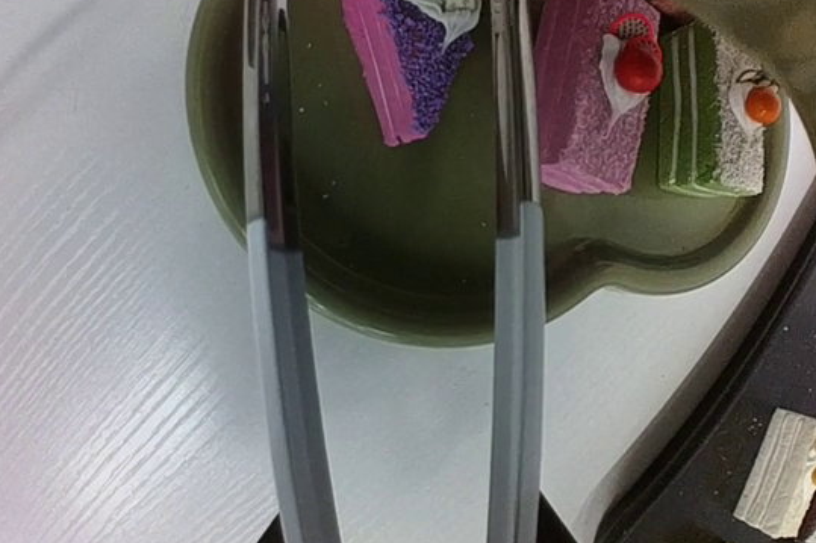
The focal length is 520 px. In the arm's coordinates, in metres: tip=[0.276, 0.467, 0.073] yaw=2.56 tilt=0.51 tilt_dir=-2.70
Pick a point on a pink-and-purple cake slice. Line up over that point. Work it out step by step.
Pink-and-purple cake slice: at (597, 68)
Going straight down, the gripper lands at: (352, 400)
Offset right in the picture ≈ 0.067 m
Offset up in the picture ≈ 0.102 m
Picture right, in the arm's axes = (cos(yaw), sin(yaw)) = (cos(2.56), sin(2.56)) = (-0.836, 0.549)
Picture up, in the arm's axes = (-sin(yaw), cos(yaw)) = (-0.549, -0.836)
Move = offset right * picture right + offset up * picture up = 0.067 * (-0.836, 0.549) + 0.102 * (-0.549, -0.836) = (-0.112, -0.048) m
Target = tip + move = (0.276, 0.467) + (-0.112, -0.048) = (0.164, 0.419) m
Distance to move = sqrt((-0.112)^2 + (-0.048)^2) = 0.122 m
Lined up before the move (within 0.02 m)? 0.122 >= 0.02, so no
